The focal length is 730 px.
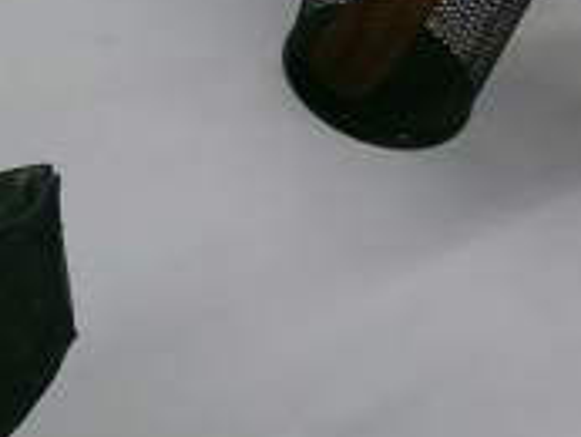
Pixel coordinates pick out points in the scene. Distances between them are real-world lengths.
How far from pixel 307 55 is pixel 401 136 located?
0.048 m

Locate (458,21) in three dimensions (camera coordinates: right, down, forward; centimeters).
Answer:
(5.6, -6.6, 23.6)

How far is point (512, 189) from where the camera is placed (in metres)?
0.284

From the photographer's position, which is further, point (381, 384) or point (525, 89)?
point (525, 89)

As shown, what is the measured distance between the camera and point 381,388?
0.218 m

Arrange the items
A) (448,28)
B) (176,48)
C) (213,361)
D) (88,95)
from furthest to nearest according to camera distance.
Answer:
(176,48), (88,95), (448,28), (213,361)

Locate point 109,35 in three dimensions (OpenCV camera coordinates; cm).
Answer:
(-6.8, -7.0, 28.6)

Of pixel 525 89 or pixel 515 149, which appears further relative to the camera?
pixel 525 89

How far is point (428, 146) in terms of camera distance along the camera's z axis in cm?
28.7

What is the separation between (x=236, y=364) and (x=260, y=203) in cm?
6.0

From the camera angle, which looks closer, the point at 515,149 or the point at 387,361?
the point at 387,361

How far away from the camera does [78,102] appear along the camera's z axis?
0.856 ft

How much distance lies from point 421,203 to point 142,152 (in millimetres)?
100

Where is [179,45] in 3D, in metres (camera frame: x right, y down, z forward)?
(-0.043, -0.068, 0.292)

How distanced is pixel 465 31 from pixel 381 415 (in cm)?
12.8

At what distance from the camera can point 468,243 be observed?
26.1cm

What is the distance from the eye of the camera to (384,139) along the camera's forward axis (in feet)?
0.919

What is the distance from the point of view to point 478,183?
28.1cm

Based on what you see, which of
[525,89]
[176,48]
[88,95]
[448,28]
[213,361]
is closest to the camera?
[213,361]

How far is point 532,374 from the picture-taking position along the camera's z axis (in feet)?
0.761

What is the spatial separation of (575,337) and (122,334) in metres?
0.150

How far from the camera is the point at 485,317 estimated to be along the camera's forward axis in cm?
24.2

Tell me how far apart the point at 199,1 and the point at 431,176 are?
124 mm
